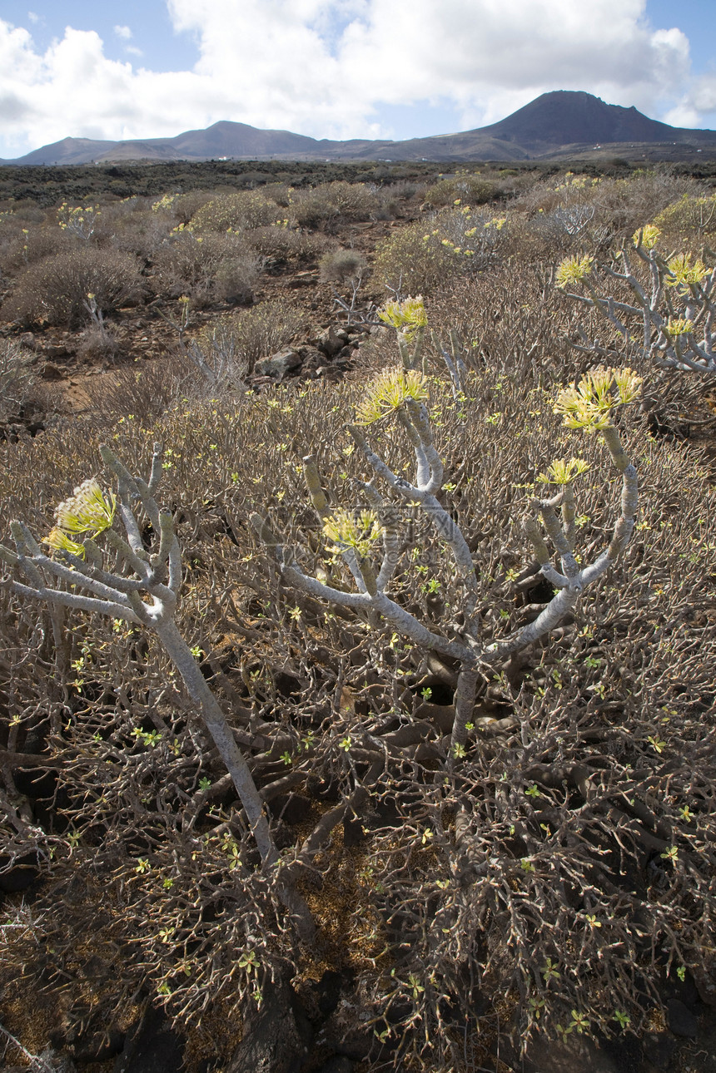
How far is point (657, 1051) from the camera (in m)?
1.97
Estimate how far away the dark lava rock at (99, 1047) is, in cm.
211.1
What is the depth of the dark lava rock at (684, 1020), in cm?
202.0
